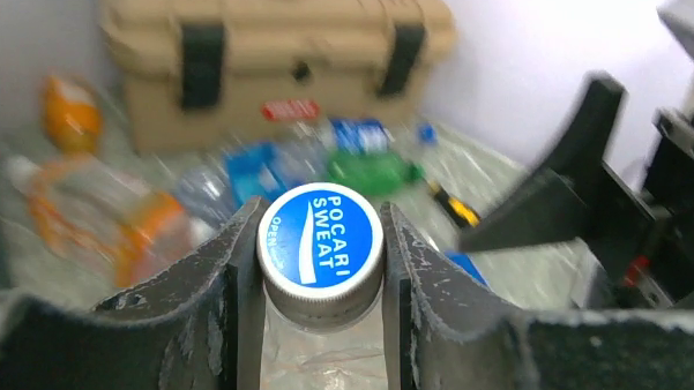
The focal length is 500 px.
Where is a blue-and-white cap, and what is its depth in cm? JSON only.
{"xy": [320, 234], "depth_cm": 11.1}
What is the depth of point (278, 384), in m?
0.41
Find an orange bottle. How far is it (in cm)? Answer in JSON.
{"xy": [72, 113], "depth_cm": 59.9}
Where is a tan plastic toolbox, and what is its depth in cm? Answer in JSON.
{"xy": [245, 57], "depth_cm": 56.0}
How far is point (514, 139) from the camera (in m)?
0.85
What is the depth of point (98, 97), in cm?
69.9
